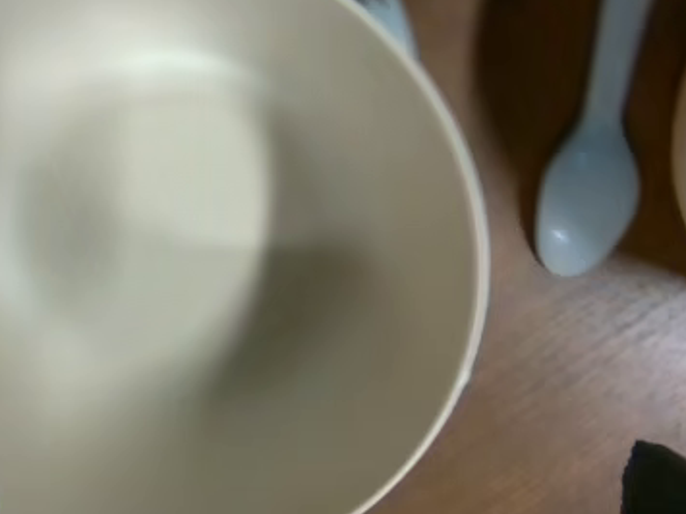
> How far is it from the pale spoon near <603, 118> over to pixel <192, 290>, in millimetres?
153mm.
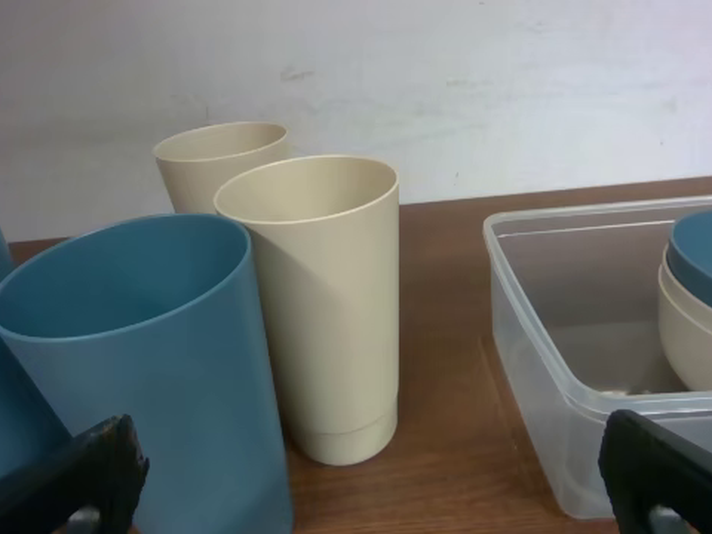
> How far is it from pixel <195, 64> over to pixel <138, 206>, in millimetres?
194mm.
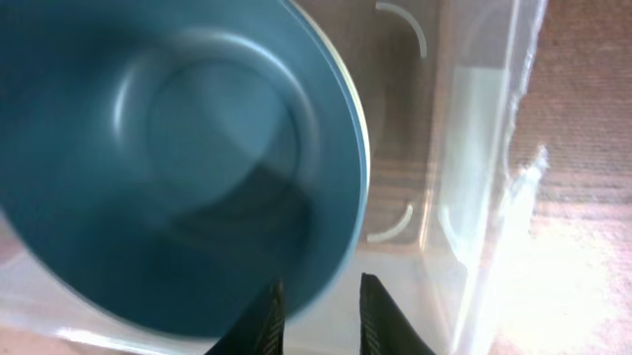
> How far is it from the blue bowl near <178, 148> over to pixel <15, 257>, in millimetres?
151mm.
